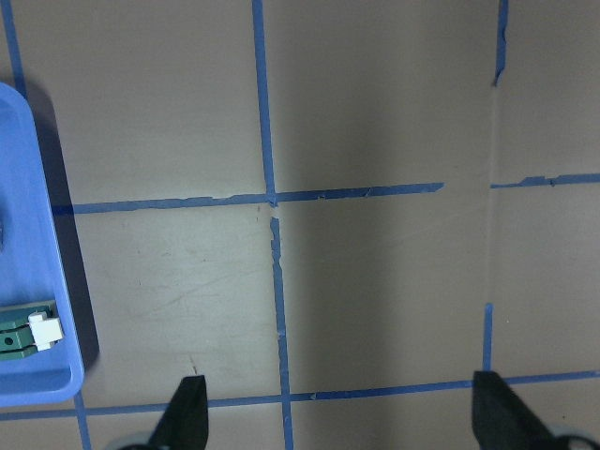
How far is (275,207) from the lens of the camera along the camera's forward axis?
46.8 centimetres

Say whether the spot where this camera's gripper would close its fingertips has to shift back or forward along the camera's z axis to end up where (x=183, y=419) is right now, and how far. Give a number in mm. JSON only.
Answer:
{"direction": "back", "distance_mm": 41}

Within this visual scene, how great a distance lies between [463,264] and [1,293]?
51.2 cm

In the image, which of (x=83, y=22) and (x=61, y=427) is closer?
(x=83, y=22)

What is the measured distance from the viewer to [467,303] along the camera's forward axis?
0.499 m

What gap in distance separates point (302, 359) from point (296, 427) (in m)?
0.089

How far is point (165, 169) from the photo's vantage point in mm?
455

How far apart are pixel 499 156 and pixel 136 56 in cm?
38.8

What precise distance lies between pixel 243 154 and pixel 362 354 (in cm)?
26.6

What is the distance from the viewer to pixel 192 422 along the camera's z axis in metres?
0.129

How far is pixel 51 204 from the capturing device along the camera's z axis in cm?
45.8

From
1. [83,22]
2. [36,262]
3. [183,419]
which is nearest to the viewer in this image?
[183,419]

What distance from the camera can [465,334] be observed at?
508mm

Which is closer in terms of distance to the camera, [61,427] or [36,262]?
[36,262]

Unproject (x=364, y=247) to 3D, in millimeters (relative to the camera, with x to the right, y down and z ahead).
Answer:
(68, 22, 481)

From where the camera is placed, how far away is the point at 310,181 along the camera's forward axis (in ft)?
1.519

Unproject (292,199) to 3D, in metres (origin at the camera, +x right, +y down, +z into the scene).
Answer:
(-0.011, -0.030, 0.466)

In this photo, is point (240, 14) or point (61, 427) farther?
point (61, 427)

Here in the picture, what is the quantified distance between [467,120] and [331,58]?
0.512 feet

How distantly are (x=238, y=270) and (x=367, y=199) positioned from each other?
0.531 feet

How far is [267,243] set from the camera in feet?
1.560

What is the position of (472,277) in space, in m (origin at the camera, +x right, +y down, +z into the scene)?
(0.192, 0.057, 0.493)

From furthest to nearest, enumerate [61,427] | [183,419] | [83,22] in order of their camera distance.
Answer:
1. [61,427]
2. [83,22]
3. [183,419]

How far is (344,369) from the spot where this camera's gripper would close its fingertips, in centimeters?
36.9

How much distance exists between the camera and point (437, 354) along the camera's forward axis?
51.2 centimetres

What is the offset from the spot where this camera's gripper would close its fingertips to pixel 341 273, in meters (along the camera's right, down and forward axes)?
(0.031, -0.006, 0.325)

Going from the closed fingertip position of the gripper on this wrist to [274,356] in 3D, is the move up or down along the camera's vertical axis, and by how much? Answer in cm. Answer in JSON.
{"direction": "down", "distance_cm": 9.3}
